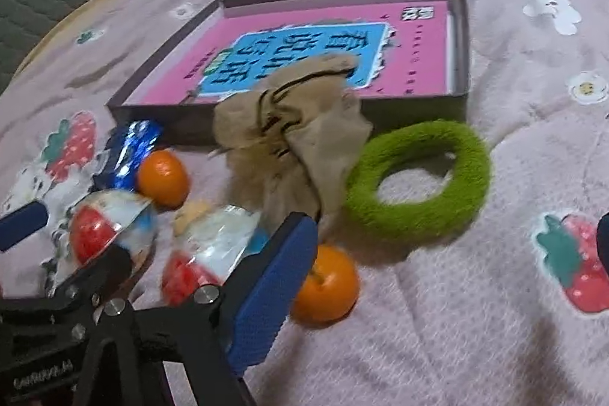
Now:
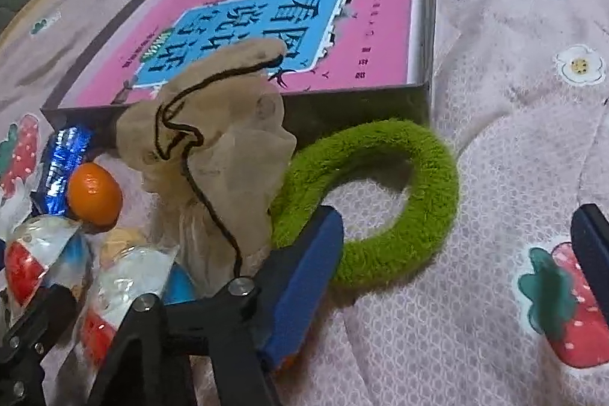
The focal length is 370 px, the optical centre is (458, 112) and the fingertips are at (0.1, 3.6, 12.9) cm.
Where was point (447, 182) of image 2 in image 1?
[483, 163]
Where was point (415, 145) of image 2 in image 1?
[458, 137]
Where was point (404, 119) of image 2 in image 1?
[449, 119]
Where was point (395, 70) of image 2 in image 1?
[437, 87]
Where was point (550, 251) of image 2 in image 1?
[561, 218]
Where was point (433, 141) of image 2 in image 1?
[472, 134]
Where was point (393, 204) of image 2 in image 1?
[438, 186]
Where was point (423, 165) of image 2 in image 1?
[464, 150]
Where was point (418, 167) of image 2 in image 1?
[460, 153]
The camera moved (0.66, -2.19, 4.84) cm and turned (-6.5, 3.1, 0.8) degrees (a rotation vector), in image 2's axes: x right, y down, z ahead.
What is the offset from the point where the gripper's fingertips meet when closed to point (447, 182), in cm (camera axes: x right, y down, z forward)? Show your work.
In image 1: (483, 163)
Lens distortion: small
Without the rotation = (483, 163) rotated by (6.5, -3.1, -0.8) degrees = (463, 120)
Shift in y = 120 - 182 = -62 px
Pixels from centre = 120 - 112 = 8 px
Depth = (focal length * move down - pixels from centre * move ahead) / shift = (370 * (-2.19) - 8 * 4.84) / (-62) = (-810.3 - 38.72) / (-62) = -849.02 / (-62) = 13.7 cm
Right of the camera = (x - centre x) * depth / focal length = (447 - 458) * 13.7 / 370 = -0.4 cm
Down from the camera = (y - centre y) * depth / focal length = (182 - 112) * 13.7 / 370 = 2.6 cm
From the fingertips = (right, down, depth) - fingertips = (-0.4, 2.6, 13.7) - (0.1, 3.6, 12.9) = (-0.5, -1.0, 0.8) cm
Between the fingers? maybe
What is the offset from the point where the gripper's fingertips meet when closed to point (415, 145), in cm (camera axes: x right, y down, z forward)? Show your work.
In image 1: (458, 137)
Lens distortion: small
Without the rotation = (458, 137) rotated by (6.5, -3.1, -0.8) degrees = (438, 95)
Shift in y = 95 - 145 = -50 px
Pixels from centre = 95 - 112 = -17 px
Depth = (focal length * move down - pixels from centre * move ahead) / shift = (370 * (-2.19) - (-17) * 4.84) / (-50) = (-810.3 - (-82.28)) / (-50) = -728.02 / (-50) = 14.6 cm
Right of the camera = (x - centre x) * depth / focal length = (415 - 458) * 14.6 / 370 = -1.7 cm
Down from the camera = (y - centre y) * depth / focal length = (145 - 112) * 14.6 / 370 = 1.3 cm
From the fingertips = (right, down, depth) - fingertips = (-1.7, 1.3, 14.6) - (0.1, 3.6, 12.9) = (-1.8, -2.3, 1.7) cm
Between the fingers? no
